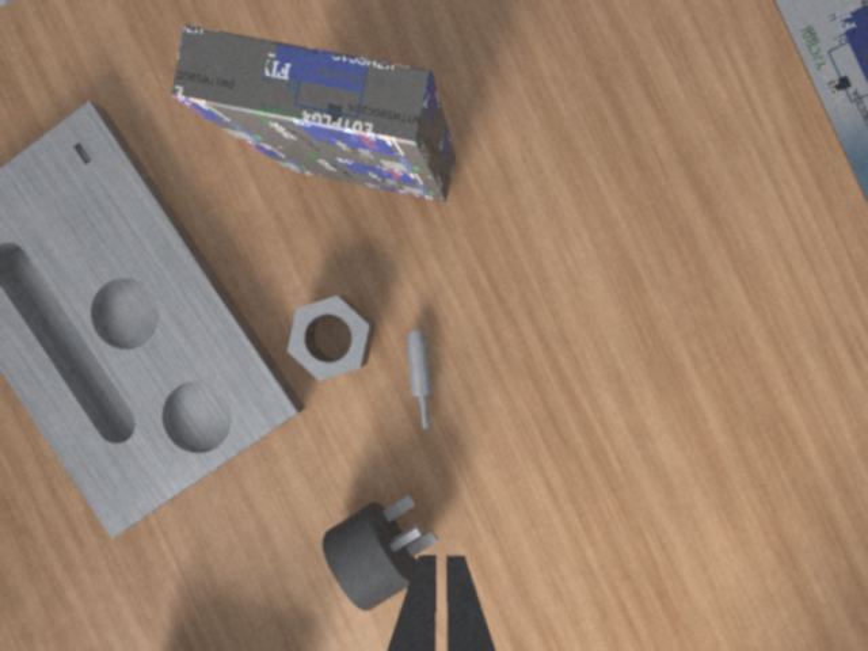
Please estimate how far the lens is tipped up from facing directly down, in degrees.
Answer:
6 degrees.
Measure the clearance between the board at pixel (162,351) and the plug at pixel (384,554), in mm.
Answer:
59 mm.
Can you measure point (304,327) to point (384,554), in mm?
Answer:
118 mm.
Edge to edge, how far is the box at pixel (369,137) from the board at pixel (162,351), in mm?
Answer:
66 mm.
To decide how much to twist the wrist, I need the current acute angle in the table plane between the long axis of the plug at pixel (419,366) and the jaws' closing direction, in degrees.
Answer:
84 degrees.
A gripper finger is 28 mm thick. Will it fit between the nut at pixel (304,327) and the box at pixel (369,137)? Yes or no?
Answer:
Yes.
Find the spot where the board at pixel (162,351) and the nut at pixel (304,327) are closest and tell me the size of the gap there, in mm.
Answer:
15 mm.
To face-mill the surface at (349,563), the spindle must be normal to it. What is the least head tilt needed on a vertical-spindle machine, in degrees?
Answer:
8 degrees.
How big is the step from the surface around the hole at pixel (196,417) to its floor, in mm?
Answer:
9 mm.
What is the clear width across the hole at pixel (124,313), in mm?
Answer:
38 mm.
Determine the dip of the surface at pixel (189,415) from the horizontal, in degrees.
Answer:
0 degrees.
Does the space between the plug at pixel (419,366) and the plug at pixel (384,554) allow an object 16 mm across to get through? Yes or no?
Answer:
Yes.
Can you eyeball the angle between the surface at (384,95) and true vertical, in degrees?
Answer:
90 degrees.
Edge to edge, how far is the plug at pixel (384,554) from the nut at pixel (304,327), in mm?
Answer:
68 mm.
